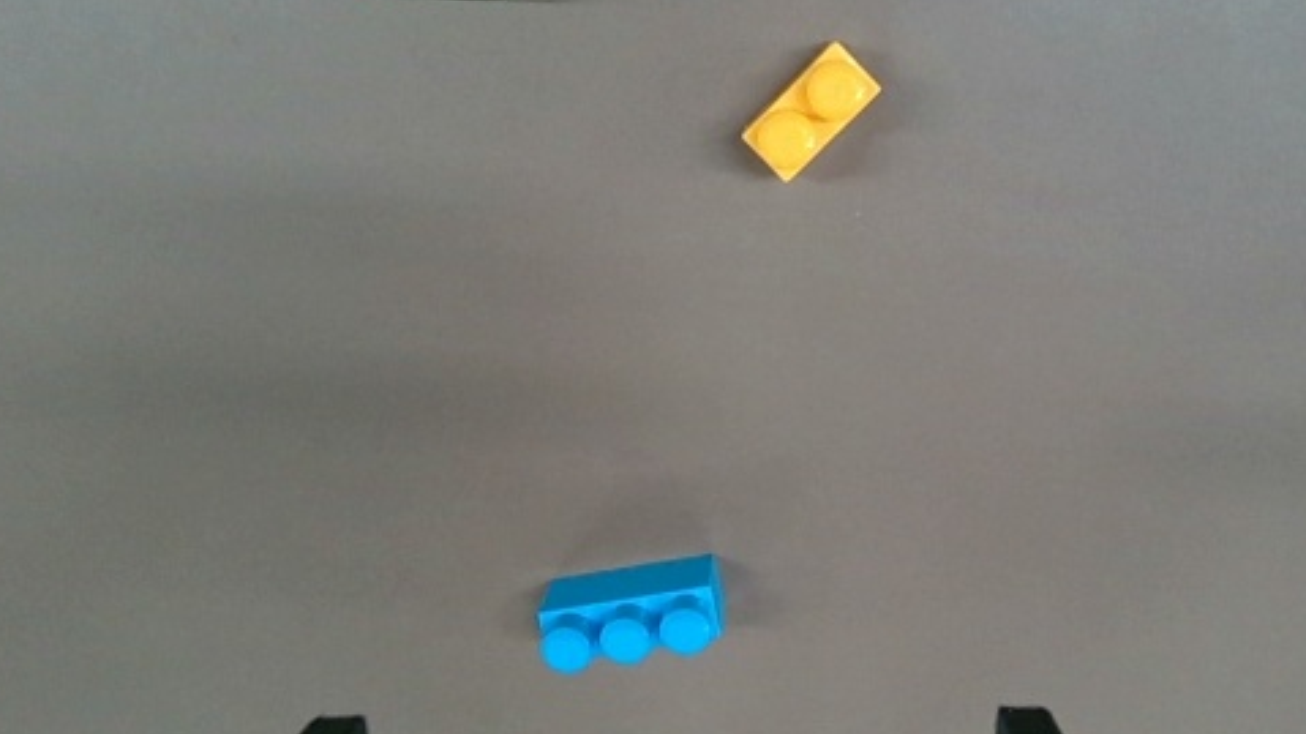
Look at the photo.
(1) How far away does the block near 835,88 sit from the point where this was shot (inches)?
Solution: ~19.1 in
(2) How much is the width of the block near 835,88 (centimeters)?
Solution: ~3.2 cm
